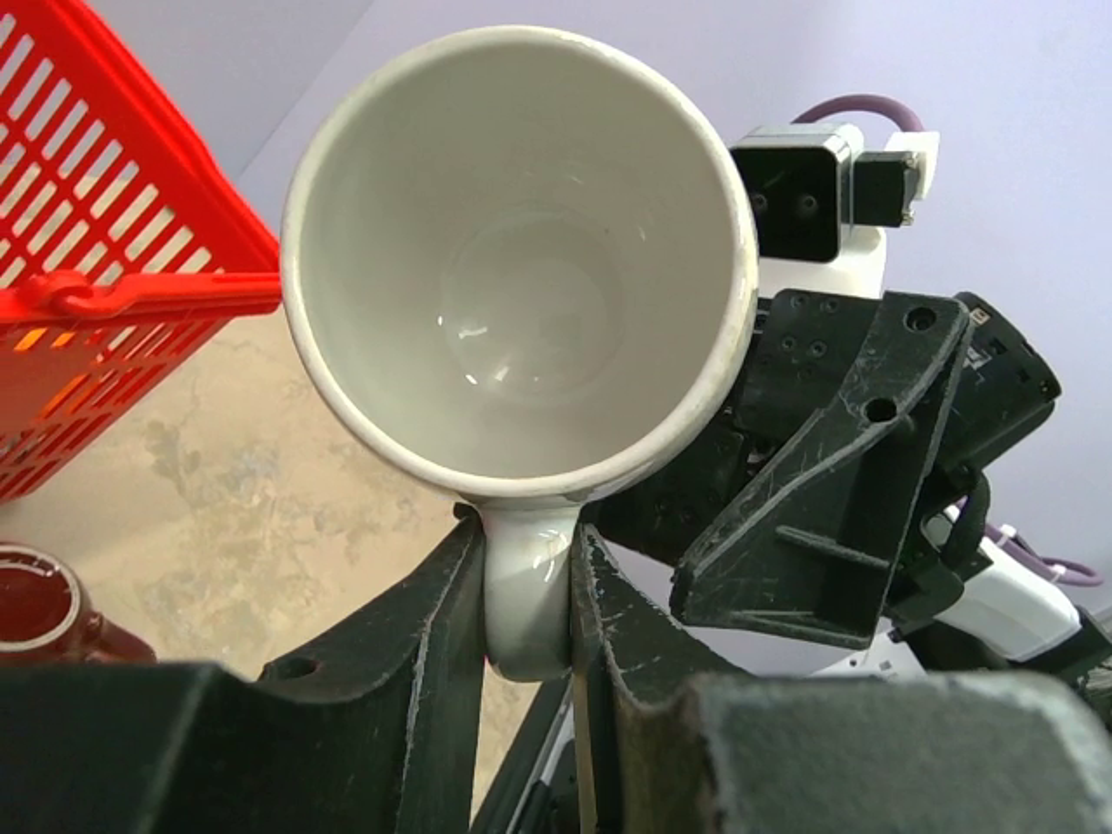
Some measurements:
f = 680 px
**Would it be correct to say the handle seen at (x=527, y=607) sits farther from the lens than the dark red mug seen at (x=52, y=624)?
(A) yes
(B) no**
B

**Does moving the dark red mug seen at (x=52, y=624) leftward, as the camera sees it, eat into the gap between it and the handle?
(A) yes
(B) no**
B

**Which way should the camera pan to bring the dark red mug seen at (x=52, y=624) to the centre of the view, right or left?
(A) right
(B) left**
B

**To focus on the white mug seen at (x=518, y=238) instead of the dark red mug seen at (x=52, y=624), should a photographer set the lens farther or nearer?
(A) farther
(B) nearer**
B

